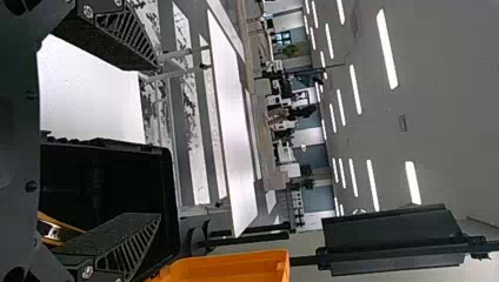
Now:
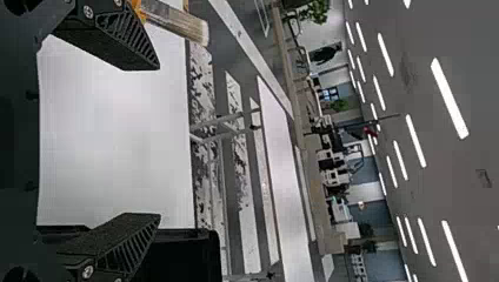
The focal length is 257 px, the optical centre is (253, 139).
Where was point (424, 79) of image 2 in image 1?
[369, 30]
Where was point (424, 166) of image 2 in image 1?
[359, 113]
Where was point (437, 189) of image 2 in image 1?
[367, 134]
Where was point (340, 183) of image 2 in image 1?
[286, 128]
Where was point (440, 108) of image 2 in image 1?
[379, 60]
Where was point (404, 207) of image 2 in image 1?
[339, 149]
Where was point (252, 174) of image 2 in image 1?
[201, 116]
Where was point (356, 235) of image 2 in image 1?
[297, 174]
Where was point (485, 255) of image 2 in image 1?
[393, 185]
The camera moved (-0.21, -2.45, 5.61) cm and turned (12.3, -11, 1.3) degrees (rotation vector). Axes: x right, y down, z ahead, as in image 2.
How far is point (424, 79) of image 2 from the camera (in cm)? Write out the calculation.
In image 1: (369, 30)
Lens distortion: small
With the camera's turn undone = (369, 30) rotated by (-12.3, 11, -1.3) degrees = (422, 79)
Shift in x = 422 - 424 = -2 px, too small to triangulate
Depth by eye ≈ 451.8 cm
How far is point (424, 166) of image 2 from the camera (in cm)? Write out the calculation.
In image 1: (359, 113)
Lens distortion: small
With the camera's turn undone = (359, 113) rotated by (-12.3, 11, -1.3) degrees = (423, 165)
Shift in x = 423 - 424 = -1 px, too small to triangulate
Depth by eye ≈ 560.6 cm
